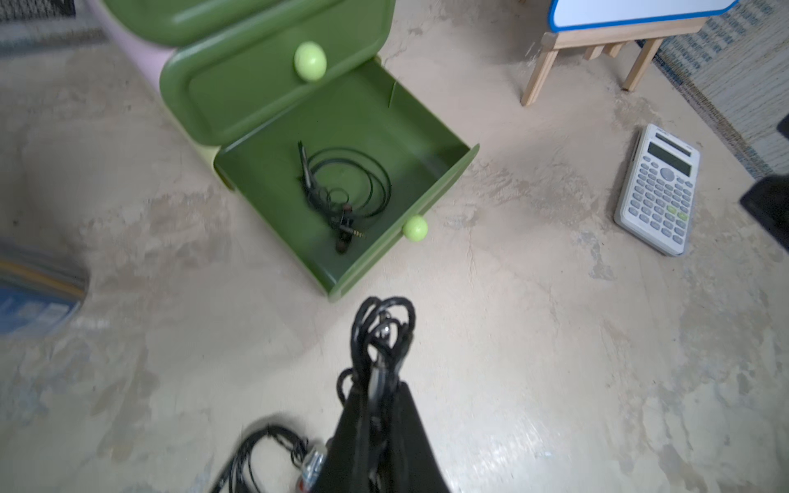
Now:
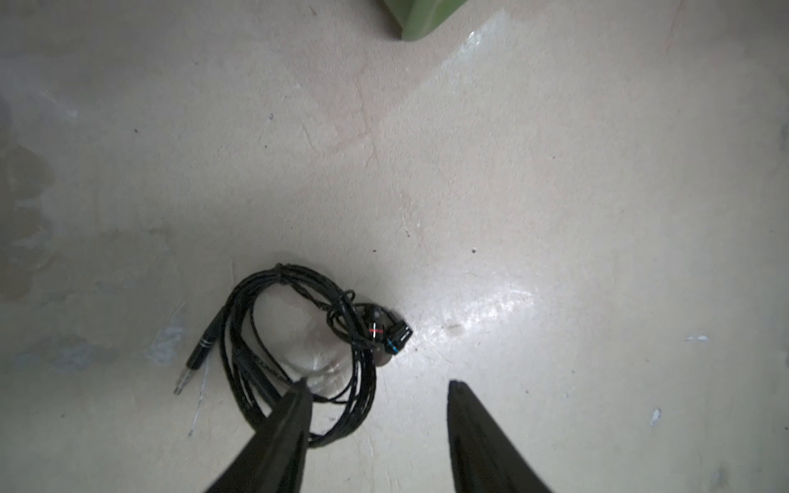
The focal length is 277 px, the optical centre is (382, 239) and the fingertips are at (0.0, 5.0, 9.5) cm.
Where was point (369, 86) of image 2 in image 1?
[318, 320]
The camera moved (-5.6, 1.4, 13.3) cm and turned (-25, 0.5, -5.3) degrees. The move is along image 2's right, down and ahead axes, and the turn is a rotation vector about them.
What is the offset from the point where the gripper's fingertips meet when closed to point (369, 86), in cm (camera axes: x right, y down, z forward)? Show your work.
Match in image 1: (318, 320)
Lens distortion: small, but non-square pixels can throw off triangulation
Depth by eye ≈ 12.2 cm
Right of the camera ≈ -0.6 cm
Down from the camera ≈ -6.3 cm
From the fingertips = (right, down, depth) - fingertips = (-0.6, -6.3, 12.2) - (0.0, 5.0, 9.5) = (-0.6, -11.3, 2.7) cm
Would the fingertips close on that exact spot? no
